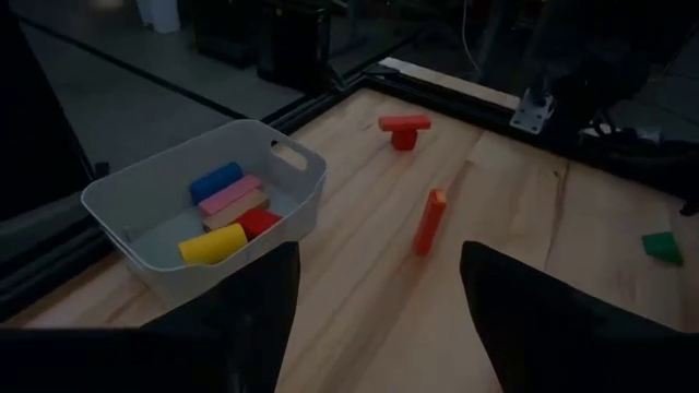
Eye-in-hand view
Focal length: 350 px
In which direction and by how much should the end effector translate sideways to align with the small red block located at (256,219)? Probably 11.1 centimeters to the left.
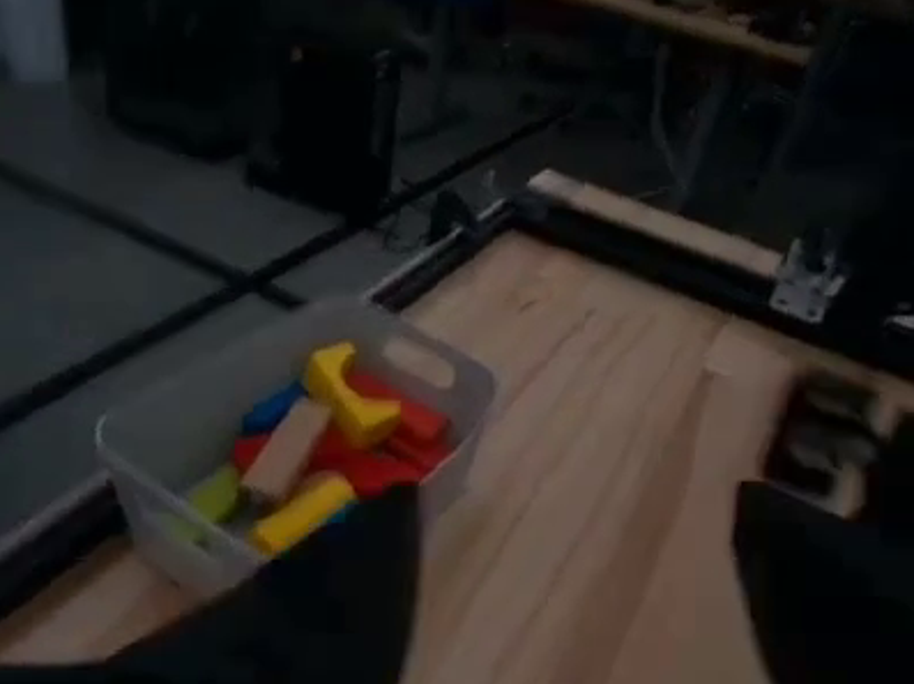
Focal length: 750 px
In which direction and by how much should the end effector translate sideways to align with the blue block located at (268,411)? Probably 16.6 centimeters to the left.
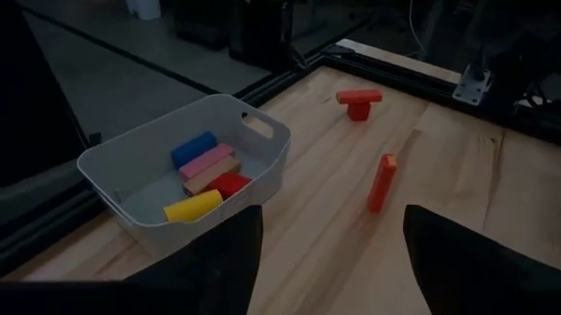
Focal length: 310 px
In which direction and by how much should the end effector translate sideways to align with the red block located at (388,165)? Probably 7.8 centimeters to the right.
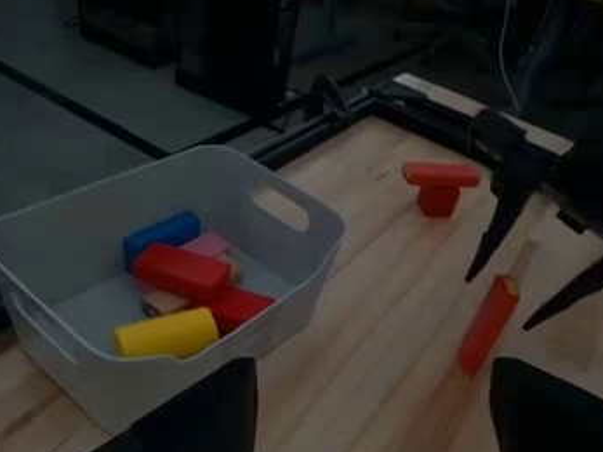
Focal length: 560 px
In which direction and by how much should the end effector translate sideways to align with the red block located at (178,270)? Probably 11.4 centimeters to the left.
